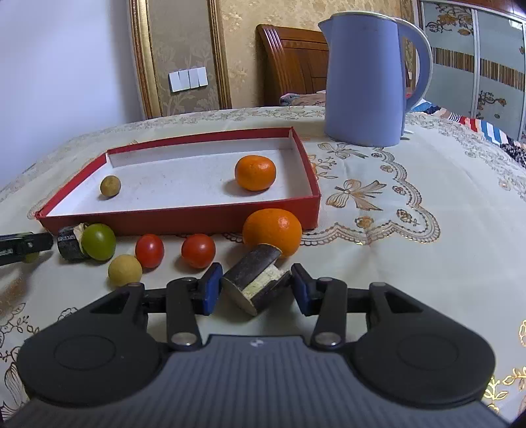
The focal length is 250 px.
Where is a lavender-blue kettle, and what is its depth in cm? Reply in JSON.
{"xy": [368, 106], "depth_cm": 34.2}
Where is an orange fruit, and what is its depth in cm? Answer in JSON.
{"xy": [254, 171], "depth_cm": 25.0}
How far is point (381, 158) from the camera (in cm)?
32.2
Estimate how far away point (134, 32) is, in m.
0.706
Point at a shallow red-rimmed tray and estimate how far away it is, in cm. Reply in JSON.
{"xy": [179, 186], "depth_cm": 29.5}
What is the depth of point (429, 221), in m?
0.201
